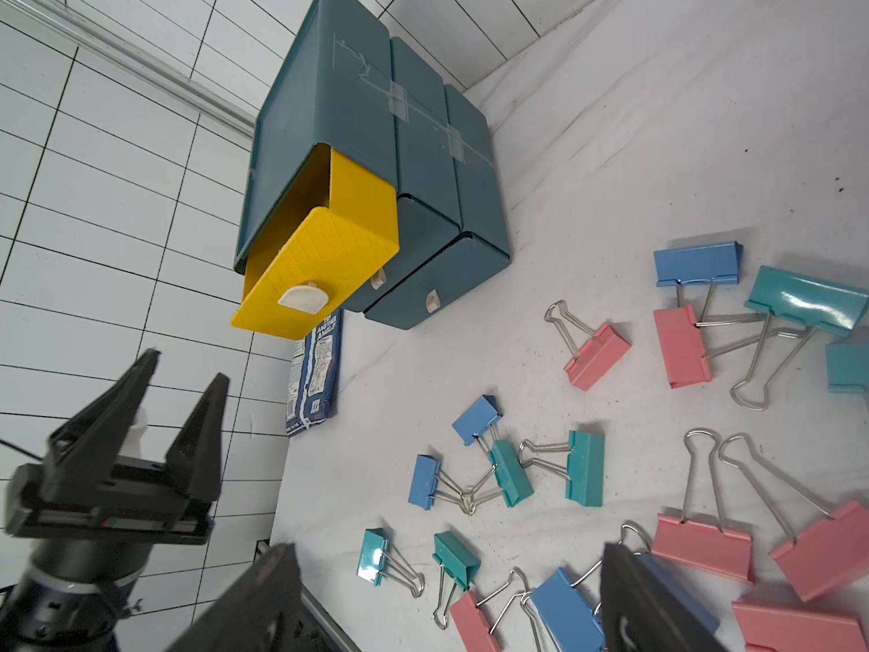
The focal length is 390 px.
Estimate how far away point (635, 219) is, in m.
0.326
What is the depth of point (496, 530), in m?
0.362
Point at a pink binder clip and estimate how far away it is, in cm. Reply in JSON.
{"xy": [712, 549], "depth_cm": 23.6}
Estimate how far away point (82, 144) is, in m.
0.595
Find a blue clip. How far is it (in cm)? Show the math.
Position in the image: (480, 418)
Opposite edges: (460, 436), (496, 402)
Apparent size = √((496 - 460)² + (436 - 402)²) = 50 px
Physical size ≈ 5.2 cm
Distance = focal length · physical size / apparent size = 390 · 5.2 / 50 = 40.6 cm
